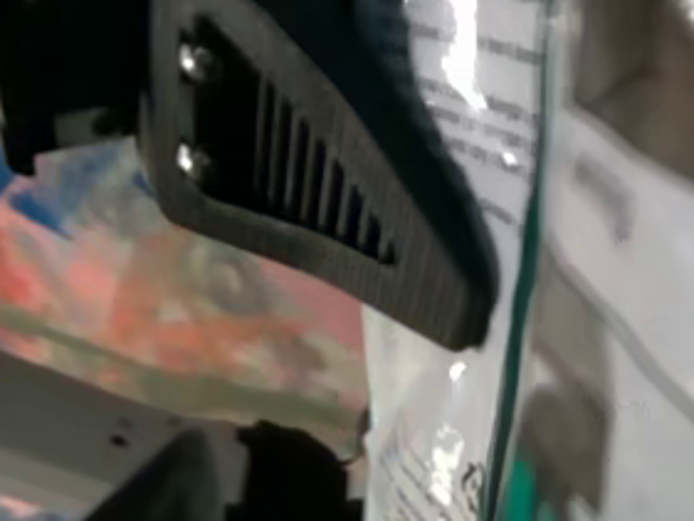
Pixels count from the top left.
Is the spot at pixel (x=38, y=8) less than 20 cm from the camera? yes
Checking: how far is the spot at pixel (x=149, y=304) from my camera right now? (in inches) It's about 44.6 in away.
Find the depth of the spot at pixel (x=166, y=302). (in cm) It's roughly 113.0 cm from the lens.
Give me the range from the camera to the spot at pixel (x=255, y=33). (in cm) Estimated at 11.8 cm.
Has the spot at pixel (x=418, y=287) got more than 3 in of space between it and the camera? yes
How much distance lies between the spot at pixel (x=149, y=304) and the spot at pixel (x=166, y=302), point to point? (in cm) It's about 2.4 cm.
